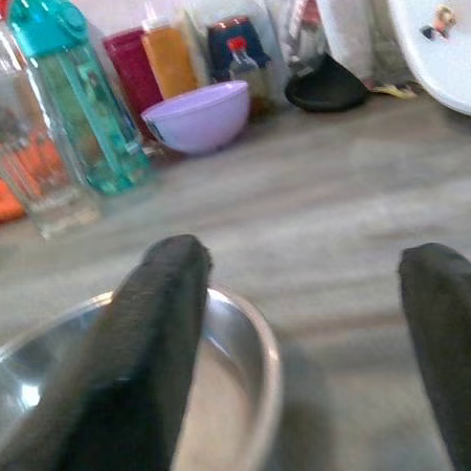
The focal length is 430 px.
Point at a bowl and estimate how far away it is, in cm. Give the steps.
Pixel: (198, 121)
Opposite edges: (156, 136), (249, 105)
Apparent span = √((249 − 156)² + (136 − 105)²) = 98 px
True span ≈ 11.2 cm
Depth = focal length × true span ÷ apparent span = 430 × 11.2 ÷ 98 = 49.1 cm
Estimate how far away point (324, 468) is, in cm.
12.5
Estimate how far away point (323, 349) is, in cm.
16.6
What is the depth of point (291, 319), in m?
0.187
